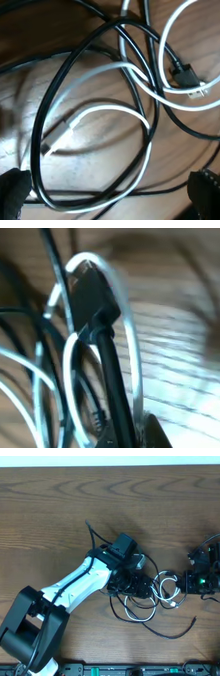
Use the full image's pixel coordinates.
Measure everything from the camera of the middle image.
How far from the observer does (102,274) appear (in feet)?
0.347

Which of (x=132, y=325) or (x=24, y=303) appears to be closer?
(x=132, y=325)

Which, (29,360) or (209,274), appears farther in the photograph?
(29,360)

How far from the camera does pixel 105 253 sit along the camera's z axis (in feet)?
0.434

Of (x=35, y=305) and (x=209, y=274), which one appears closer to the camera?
(x=209, y=274)

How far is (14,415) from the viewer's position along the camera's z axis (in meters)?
0.189

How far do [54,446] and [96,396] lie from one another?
0.154 ft

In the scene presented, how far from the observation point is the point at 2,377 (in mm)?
187

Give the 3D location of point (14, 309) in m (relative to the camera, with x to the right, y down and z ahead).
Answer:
(-0.050, -0.015, 0.166)

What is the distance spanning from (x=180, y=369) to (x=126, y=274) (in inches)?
1.75

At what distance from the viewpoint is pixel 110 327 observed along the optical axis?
99mm

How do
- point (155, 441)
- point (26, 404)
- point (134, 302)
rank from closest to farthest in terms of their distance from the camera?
point (155, 441)
point (134, 302)
point (26, 404)

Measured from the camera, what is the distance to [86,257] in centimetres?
12.6

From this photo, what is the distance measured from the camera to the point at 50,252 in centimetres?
14.4

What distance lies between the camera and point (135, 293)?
0.129m

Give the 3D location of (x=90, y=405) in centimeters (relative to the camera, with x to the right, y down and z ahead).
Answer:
(-0.9, 3.3, 15.4)

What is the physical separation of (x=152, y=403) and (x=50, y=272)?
0.253 feet

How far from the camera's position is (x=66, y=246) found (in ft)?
0.469

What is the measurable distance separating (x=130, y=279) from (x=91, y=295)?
1.20 inches

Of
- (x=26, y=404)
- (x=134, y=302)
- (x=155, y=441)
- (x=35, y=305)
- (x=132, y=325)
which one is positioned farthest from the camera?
(x=26, y=404)

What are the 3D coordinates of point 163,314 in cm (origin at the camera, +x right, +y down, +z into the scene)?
(2.2, -0.9, 12.4)

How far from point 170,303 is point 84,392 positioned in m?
0.063
